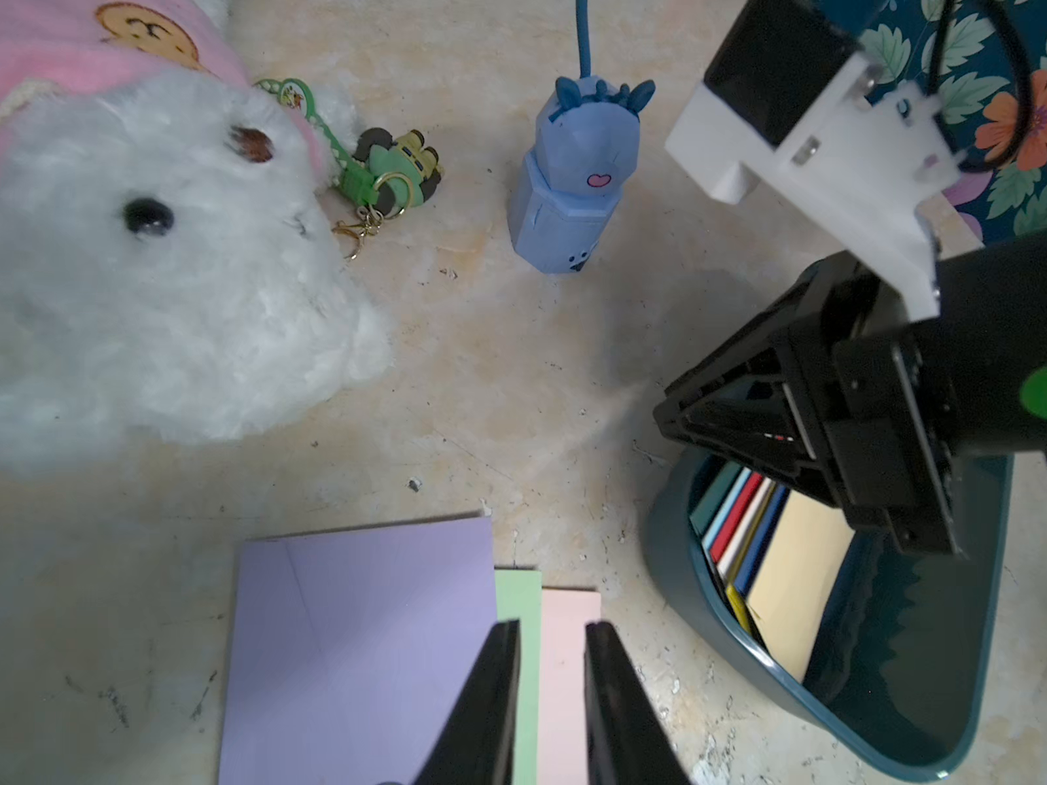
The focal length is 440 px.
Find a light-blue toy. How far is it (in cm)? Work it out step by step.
Pixel: (574, 177)
Endpoints: (535, 126), (637, 161)
Span in pixels = √((637 - 535)² + (161 - 126)²) = 108 px
True span ≈ 5.7 cm
Depth = focal length × true span / span in pixels = 440 × 5.7 / 108 = 23.2 cm
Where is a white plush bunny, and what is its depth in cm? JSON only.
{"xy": [121, 273], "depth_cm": 12.9}
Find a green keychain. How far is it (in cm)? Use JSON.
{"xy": [385, 165], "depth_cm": 26.2}
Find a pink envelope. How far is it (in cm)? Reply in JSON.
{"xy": [566, 651], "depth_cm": 21.8}
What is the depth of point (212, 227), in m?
0.143
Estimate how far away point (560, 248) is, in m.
0.277
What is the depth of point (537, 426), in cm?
25.7
